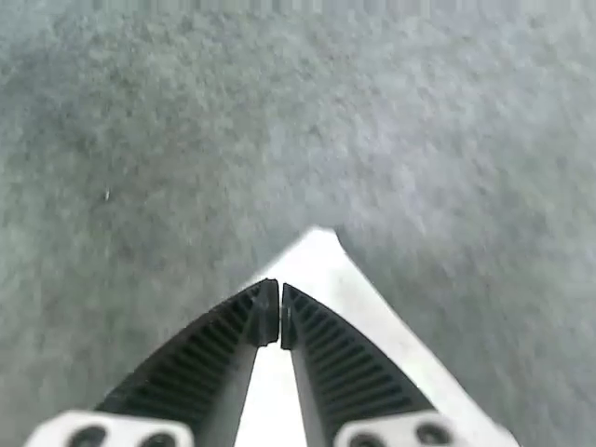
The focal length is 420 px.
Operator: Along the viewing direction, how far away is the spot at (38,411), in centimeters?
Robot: 18.5 centimeters or so.
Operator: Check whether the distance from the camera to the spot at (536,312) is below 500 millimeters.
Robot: yes
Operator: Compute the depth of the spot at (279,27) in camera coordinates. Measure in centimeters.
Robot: About 18.9 centimeters from the camera.
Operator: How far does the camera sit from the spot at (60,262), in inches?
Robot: Approximately 7.2 inches.
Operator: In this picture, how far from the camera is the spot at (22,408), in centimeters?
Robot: Maybe 18.4 centimeters.
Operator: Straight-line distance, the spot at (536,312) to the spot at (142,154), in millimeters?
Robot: Looks like 199 millimeters.
